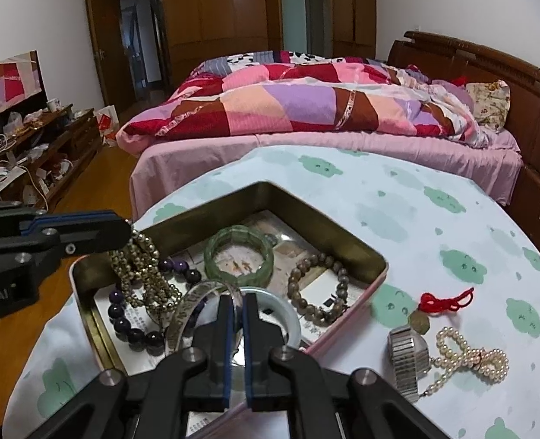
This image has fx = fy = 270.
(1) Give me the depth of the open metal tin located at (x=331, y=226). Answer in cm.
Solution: 22.0
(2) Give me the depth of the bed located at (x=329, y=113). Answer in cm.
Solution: 86.4
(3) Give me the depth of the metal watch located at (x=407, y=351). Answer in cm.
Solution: 14.4
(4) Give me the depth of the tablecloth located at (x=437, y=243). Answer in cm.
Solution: 26.0
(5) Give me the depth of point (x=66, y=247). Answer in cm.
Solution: 9.3
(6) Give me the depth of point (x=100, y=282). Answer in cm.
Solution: 17.9
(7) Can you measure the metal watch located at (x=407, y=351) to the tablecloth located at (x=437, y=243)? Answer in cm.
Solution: 16.5
